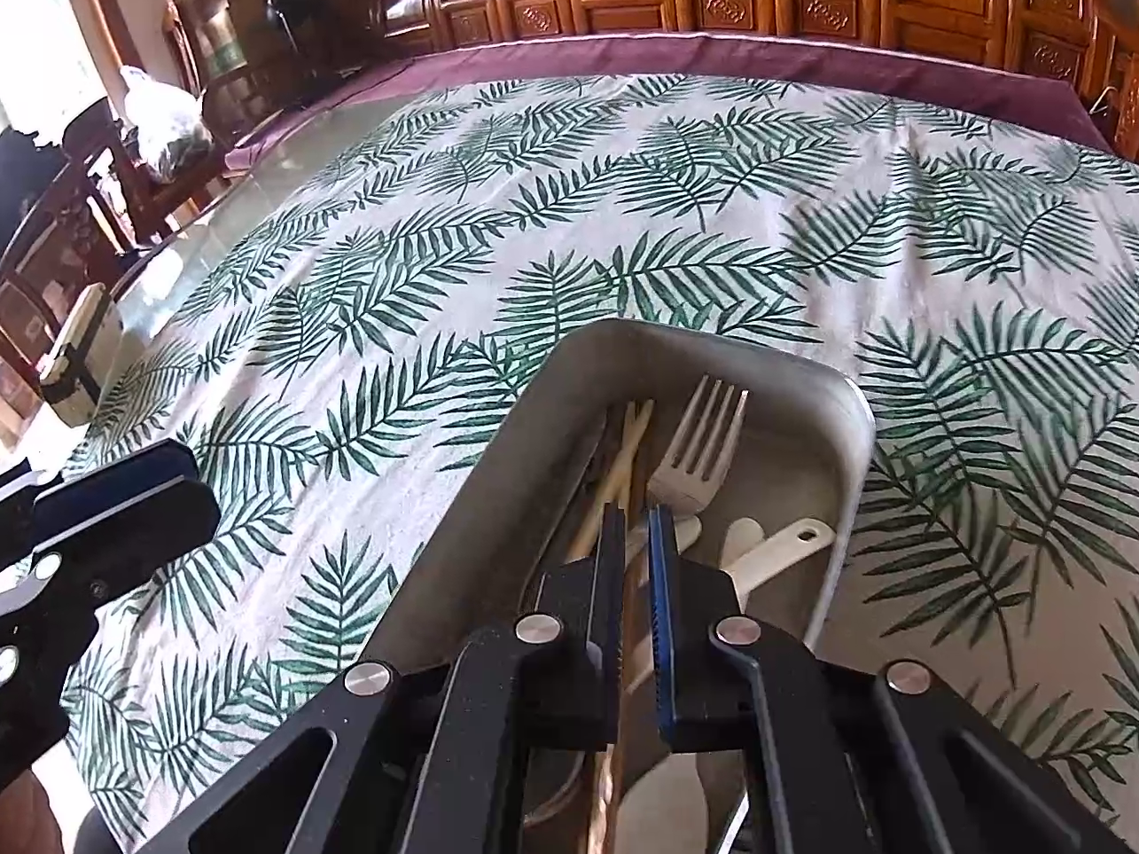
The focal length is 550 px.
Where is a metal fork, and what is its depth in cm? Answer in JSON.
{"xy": [690, 476], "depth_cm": 21.5}
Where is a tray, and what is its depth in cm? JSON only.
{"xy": [807, 440], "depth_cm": 21.1}
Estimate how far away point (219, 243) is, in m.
0.485
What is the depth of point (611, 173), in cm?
39.6
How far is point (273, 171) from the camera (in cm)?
59.0
